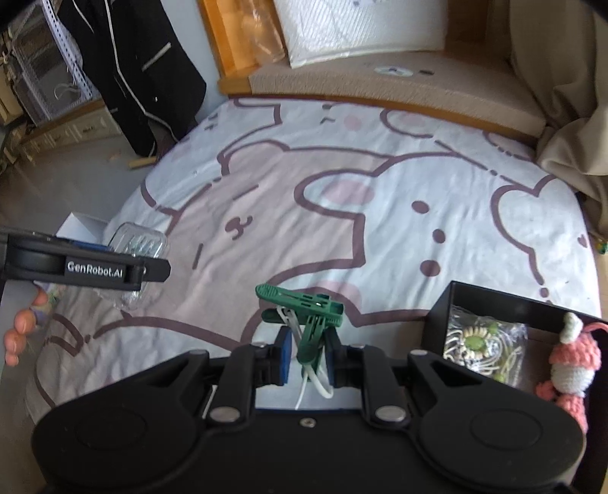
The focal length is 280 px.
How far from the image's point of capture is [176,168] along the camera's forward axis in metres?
0.402

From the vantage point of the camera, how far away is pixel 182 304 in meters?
0.263

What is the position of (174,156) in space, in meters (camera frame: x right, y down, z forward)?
(-0.229, -0.187, 0.427)

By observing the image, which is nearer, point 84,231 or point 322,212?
point 322,212

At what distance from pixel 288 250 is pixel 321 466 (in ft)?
0.802

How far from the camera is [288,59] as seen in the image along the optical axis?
1.497 feet

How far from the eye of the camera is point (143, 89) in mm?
488

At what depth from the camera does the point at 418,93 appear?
0.359 metres

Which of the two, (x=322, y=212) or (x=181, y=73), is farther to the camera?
(x=181, y=73)

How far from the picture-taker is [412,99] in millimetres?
374

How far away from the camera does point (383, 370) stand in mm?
75

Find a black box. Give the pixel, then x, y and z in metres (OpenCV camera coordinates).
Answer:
(494, 300), at (0.137, 0.027, 0.170)

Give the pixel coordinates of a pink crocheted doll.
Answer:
(570, 360)

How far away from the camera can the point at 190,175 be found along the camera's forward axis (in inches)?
14.91

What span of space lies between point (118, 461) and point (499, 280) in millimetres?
299

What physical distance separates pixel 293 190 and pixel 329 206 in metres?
0.052

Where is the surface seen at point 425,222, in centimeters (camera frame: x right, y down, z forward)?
(12.6, -4.3, 27.6)

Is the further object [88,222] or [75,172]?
[75,172]

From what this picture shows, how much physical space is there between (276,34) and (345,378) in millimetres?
584
